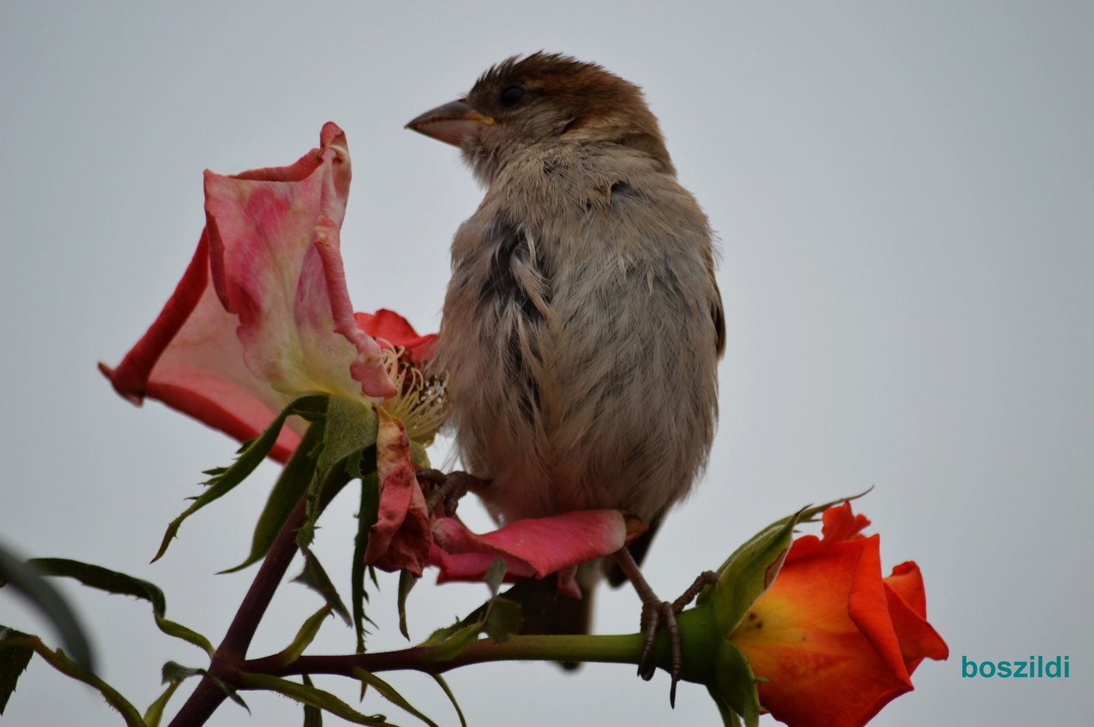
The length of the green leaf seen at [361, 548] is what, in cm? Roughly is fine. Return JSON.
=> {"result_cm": 4}
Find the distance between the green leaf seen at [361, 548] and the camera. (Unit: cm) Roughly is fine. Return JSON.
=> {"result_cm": 24}
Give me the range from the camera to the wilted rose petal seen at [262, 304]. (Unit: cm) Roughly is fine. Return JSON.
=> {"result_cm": 24}
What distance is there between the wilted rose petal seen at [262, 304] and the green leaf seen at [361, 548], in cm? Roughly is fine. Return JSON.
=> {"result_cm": 5}
